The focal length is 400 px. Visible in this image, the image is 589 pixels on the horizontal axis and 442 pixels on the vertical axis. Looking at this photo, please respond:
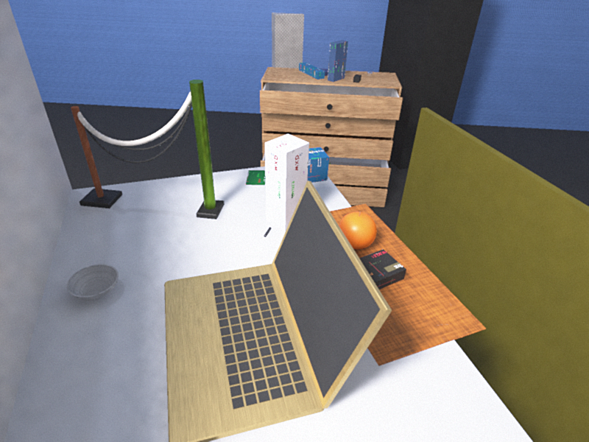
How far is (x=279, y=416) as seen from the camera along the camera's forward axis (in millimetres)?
567

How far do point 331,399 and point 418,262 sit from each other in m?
0.40

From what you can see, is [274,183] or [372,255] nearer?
[372,255]

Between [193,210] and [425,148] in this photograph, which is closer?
[193,210]

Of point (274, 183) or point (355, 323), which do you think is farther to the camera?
point (274, 183)

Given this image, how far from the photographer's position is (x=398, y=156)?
2.50 meters

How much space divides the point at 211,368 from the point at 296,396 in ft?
0.46

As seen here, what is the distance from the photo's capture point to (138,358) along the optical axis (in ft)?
2.14

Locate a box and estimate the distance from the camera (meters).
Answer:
[285, 177], 0.859 meters

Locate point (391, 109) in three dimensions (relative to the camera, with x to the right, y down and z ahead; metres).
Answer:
(0.452, -0.521, 1.878)

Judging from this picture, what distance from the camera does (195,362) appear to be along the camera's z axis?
63.5 centimetres

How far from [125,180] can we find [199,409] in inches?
78.99

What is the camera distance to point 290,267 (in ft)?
2.46

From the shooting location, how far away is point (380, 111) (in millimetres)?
1888

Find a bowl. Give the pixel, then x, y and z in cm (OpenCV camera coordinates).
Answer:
(93, 281), at (-39.3, 11.9, 78.6)

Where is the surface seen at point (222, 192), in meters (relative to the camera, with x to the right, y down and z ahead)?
(-0.192, -0.076, 1.078)

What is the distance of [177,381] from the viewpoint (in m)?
0.61

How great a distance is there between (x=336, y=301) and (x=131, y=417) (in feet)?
1.10

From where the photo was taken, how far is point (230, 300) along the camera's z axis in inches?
29.27

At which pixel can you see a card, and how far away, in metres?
(256, 177), 1.146 metres
